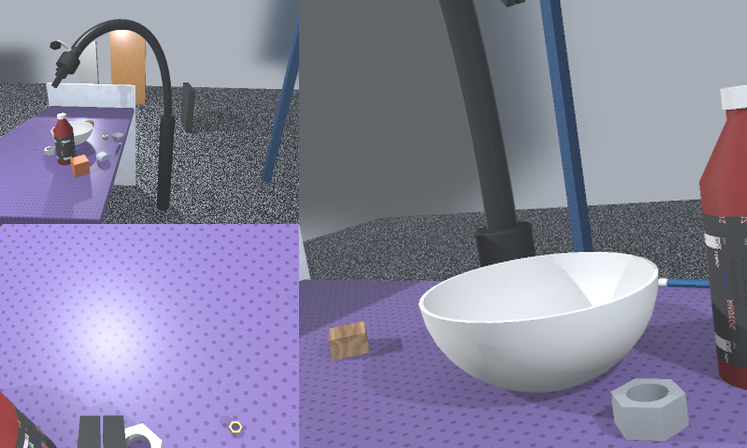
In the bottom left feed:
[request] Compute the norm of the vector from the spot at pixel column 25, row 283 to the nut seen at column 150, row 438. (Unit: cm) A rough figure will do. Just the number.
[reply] 23
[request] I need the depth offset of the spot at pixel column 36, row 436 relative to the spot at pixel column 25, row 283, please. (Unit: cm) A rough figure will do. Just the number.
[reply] -16
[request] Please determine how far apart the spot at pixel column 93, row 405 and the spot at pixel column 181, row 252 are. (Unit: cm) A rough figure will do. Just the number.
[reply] 19
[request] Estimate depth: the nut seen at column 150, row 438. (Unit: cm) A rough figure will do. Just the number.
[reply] 39
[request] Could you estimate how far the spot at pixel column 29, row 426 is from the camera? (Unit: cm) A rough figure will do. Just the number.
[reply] 34
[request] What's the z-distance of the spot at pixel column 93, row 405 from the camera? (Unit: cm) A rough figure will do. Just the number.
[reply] 43
